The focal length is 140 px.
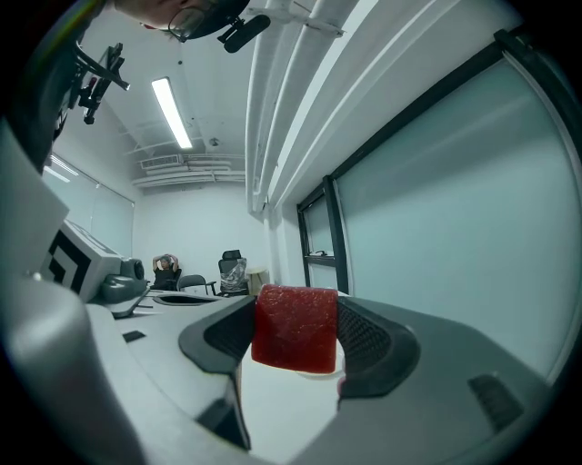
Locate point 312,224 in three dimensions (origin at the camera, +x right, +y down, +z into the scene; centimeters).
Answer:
(28.9, -11.7, 207.0)

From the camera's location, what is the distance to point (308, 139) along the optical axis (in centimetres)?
108.8

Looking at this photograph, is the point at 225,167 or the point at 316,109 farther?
the point at 225,167

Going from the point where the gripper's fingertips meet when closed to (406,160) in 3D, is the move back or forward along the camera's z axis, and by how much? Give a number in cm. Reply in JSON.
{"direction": "forward", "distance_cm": 53.8}

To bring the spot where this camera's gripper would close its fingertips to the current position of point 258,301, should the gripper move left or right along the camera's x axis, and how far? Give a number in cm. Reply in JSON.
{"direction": "left", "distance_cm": 1.9}

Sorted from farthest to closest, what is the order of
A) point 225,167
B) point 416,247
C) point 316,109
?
point 225,167, point 316,109, point 416,247

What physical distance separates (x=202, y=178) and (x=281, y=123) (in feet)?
8.47

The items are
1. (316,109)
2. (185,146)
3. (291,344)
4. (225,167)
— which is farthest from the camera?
(225,167)

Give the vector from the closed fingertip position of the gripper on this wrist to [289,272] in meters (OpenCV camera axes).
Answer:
(-0.051, 0.585, 2.011)

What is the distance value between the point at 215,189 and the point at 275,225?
178.5cm

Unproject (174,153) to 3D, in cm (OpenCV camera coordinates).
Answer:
(-259.0, -173.2, 219.2)

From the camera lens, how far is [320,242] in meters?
1.88

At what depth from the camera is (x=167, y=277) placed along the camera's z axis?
208.9 centimetres

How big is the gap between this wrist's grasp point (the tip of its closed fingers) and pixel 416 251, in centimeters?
91.6

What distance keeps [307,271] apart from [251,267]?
4.539 ft

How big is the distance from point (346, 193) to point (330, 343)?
132.3 centimetres

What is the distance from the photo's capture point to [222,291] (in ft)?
7.05

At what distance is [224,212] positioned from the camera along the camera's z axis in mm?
2953

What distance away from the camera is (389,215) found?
82.3 centimetres

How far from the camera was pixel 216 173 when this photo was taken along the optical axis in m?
2.57

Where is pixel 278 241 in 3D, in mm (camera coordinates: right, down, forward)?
(-282, 168, 2649)

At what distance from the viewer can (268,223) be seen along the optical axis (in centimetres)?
281.3

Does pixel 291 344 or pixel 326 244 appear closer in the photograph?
pixel 291 344

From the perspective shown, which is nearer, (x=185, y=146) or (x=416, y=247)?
(x=416, y=247)

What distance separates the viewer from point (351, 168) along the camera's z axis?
112.1 cm

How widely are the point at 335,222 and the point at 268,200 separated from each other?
1730 millimetres

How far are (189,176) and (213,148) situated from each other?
793 mm
